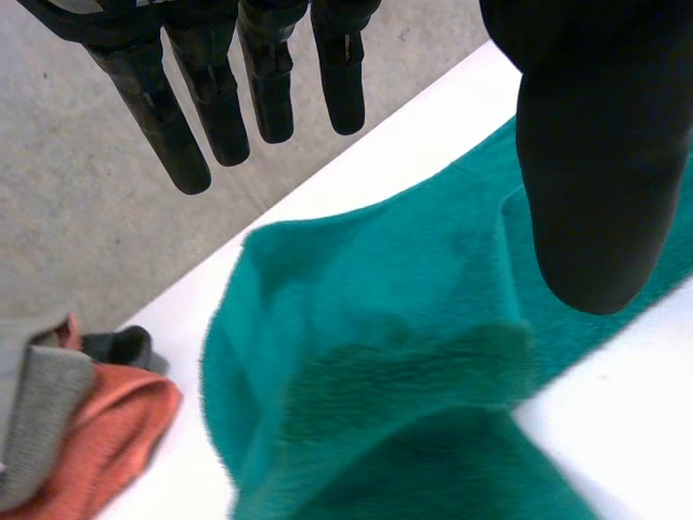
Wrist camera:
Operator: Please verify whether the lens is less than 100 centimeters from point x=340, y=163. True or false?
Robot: true
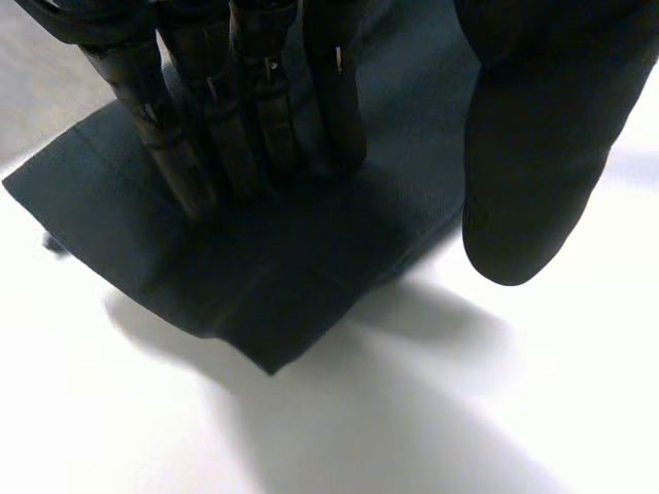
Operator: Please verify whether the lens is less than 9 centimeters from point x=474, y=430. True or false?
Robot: false
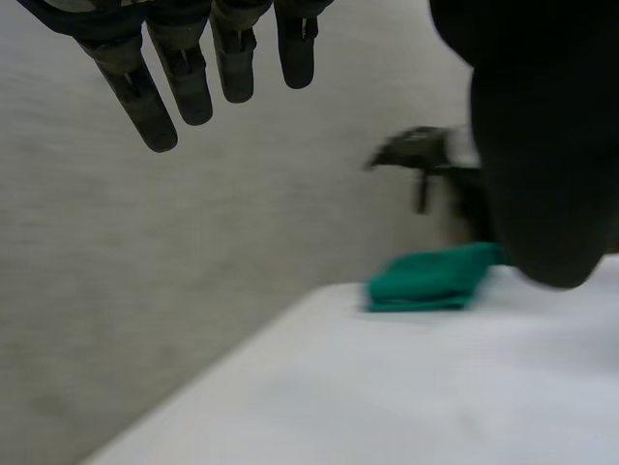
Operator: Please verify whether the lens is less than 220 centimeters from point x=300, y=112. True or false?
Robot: true
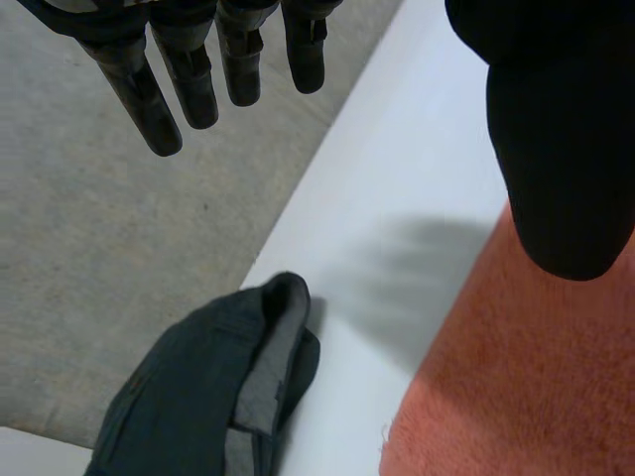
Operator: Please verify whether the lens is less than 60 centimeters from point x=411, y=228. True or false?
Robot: true
